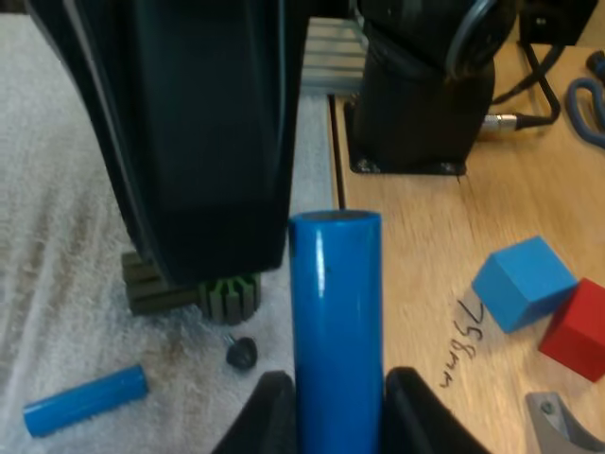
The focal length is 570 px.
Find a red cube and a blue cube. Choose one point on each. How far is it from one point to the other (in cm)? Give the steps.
Red cube: pixel (577, 332), depth ≈ 35.3 cm
Blue cube: pixel (525, 282), depth ≈ 36.2 cm
Offset in the image plane ≈ 4.1 cm
Depth offset = 36.2 - 35.3 = 0.9 cm
Straight-line distance = sqrt(offset in the image plane^2 + depth offset^2) = sqrt(4.1^2 + 0.9^2) = 4.2 cm
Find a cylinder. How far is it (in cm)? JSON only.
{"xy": [336, 322], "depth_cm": 9.1}
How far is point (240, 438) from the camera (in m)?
0.075
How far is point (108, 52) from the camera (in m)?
0.083
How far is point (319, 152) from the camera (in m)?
0.460
